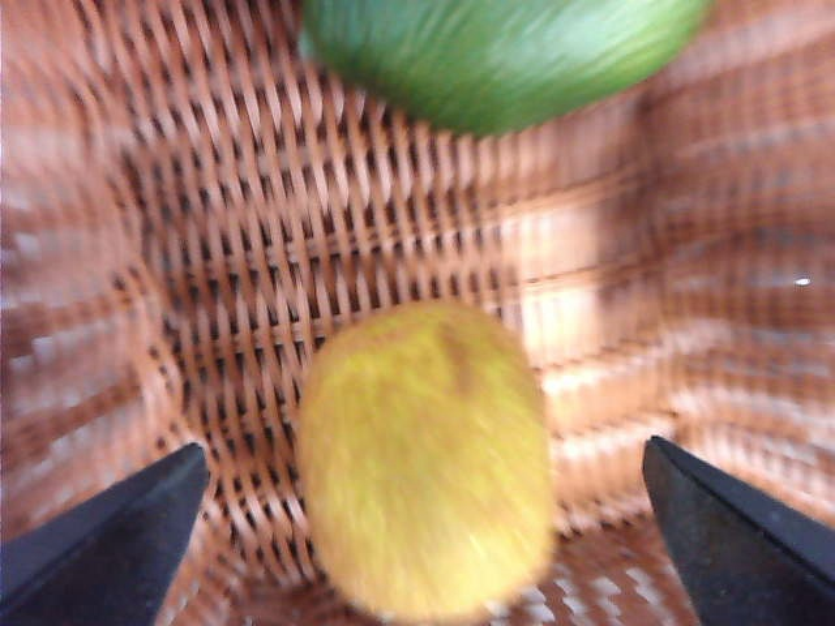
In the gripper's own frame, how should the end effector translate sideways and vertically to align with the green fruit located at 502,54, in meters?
right by 0.013 m / up by 0.077 m
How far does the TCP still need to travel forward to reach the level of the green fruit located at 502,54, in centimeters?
1.1 cm
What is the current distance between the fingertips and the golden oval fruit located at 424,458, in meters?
0.013 m
